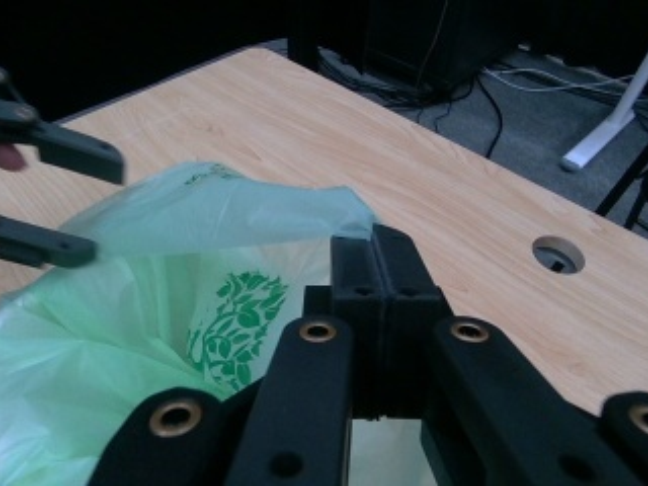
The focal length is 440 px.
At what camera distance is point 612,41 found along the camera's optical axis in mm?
1800

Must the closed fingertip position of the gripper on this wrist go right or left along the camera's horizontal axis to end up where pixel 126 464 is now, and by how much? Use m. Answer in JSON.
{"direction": "left", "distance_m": 0.031}

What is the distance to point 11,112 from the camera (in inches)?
7.53

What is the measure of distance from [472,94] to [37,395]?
1.935 m

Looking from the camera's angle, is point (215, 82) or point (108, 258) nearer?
point (108, 258)

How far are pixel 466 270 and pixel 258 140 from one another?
29.4 cm

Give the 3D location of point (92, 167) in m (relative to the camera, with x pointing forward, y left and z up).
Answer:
(0.210, 0.111, 0.036)

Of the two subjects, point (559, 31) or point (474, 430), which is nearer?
point (474, 430)

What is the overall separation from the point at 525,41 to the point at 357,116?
73.09 inches

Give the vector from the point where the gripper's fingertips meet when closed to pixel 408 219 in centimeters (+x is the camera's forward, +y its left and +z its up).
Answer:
(34.7, -7.9, 3.1)

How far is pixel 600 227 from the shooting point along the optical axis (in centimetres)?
45.9

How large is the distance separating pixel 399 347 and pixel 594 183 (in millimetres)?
1657

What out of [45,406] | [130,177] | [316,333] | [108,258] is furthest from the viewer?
[130,177]

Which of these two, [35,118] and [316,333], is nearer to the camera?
[316,333]

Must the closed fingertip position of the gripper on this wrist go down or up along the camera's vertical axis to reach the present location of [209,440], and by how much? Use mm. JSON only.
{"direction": "down", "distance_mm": 17}

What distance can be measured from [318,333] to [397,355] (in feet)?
0.054

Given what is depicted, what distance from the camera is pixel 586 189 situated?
1441mm

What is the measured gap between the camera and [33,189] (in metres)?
0.476

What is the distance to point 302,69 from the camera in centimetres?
66.9

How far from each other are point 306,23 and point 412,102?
497 millimetres

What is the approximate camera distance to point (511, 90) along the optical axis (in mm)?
1856

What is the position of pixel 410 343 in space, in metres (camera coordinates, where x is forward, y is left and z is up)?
(0.080, -0.016, -0.018)

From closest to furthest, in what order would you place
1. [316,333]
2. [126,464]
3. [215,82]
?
[126,464] < [316,333] < [215,82]

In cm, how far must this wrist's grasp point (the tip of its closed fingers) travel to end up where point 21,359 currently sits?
15.0

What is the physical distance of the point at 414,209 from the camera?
1.542 feet

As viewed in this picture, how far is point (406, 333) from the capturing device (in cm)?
8.0

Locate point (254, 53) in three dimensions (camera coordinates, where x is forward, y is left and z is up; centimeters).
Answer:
(69.9, 11.1, 30.2)
